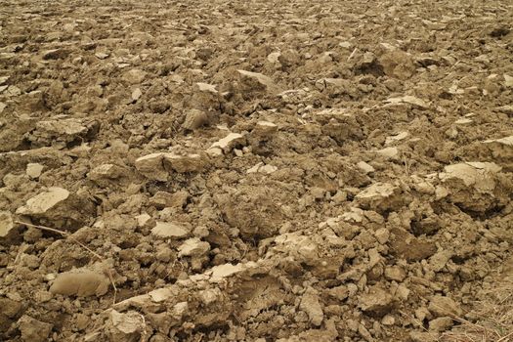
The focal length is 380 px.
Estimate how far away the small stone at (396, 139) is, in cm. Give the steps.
Opposite edges: (384, 142), (409, 133)
Physical size ~ 18.9 cm
Size in the image = sqrt((409 - 384)**2 + (142 - 133)**2) = 27 px
Depth = focal length * physical size / size in the image = 380 * 18.9 / 27 = 266.0 cm
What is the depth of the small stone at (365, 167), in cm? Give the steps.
Opposite edges: (358, 162), (372, 173)
Physical size ~ 11.8 cm
Size in the image = sqrt((372 - 358)**2 + (173 - 162)**2) = 18 px
Depth = focal length * physical size / size in the image = 380 * 11.8 / 18 = 249.1 cm
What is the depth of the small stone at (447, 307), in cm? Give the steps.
Opposite edges: (427, 307), (462, 311)
Physical size ~ 17.4 cm
Size in the image = sqrt((462 - 427)**2 + (311 - 307)**2) = 35 px
Depth = focal length * physical size / size in the image = 380 * 17.4 / 35 = 188.9 cm
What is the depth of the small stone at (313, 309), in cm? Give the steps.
Opposite edges: (306, 289), (320, 326)
Physical size ~ 18.6 cm
Size in the image = sqrt((320 - 306)**2 + (326 - 289)**2) = 40 px
Depth = focal length * physical size / size in the image = 380 * 18.6 / 40 = 176.7 cm
